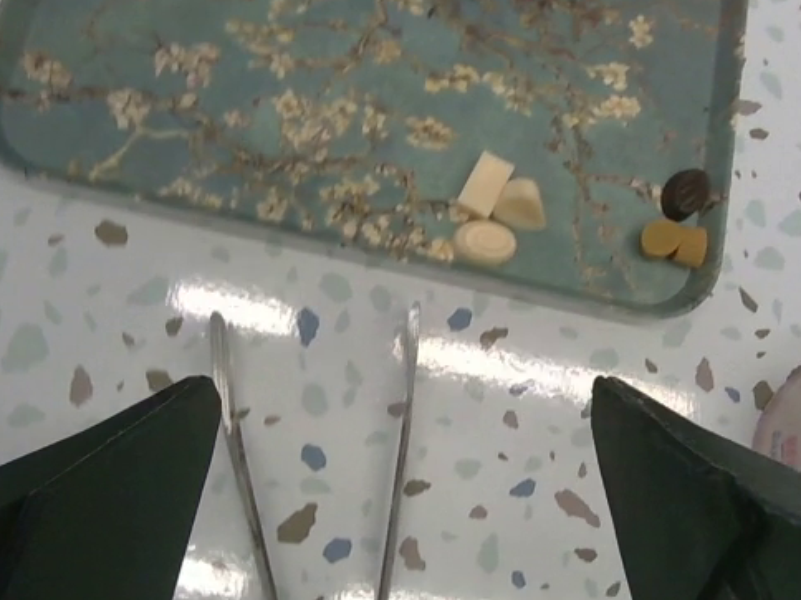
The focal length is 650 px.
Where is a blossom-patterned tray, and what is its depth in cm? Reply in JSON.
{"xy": [303, 57], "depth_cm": 39.5}
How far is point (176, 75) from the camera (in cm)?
38.3
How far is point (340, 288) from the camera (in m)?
0.378
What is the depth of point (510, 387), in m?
0.380
